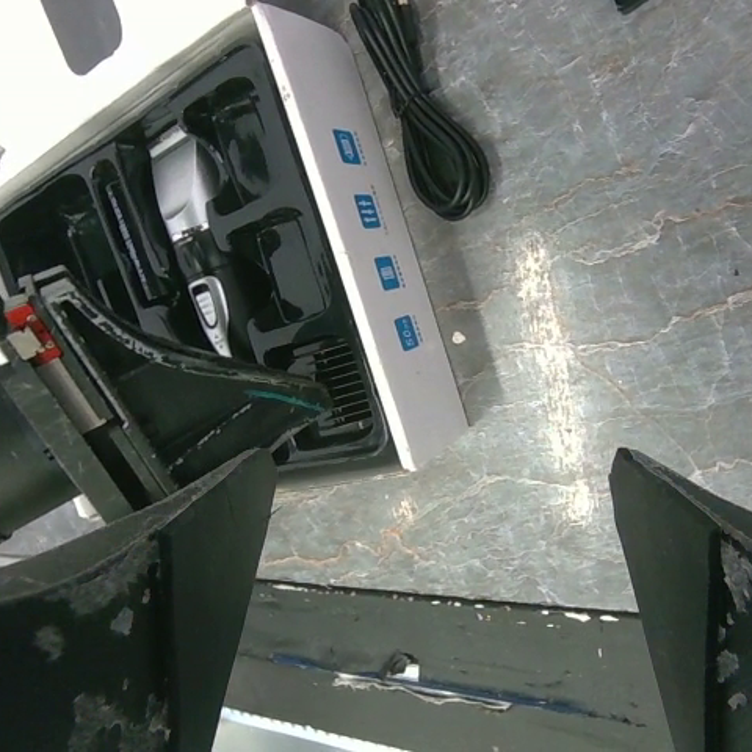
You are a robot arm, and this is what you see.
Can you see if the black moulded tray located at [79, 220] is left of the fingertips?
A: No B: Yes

B: Yes

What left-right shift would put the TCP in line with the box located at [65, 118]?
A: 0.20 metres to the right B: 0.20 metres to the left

B: 0.20 metres to the left

